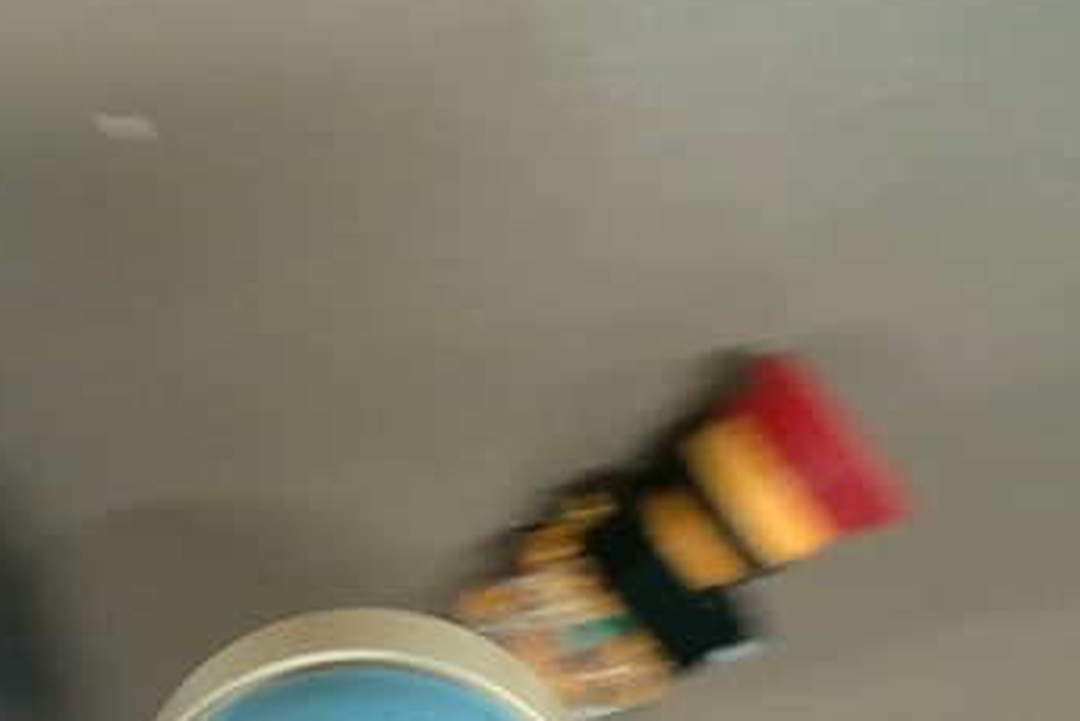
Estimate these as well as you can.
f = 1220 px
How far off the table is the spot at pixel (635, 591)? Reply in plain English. Its height is 0.029 m.
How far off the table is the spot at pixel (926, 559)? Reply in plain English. It's 0.000 m up.
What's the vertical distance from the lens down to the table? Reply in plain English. The camera is at 0.231 m.
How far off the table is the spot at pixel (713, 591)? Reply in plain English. Its height is 0.027 m.
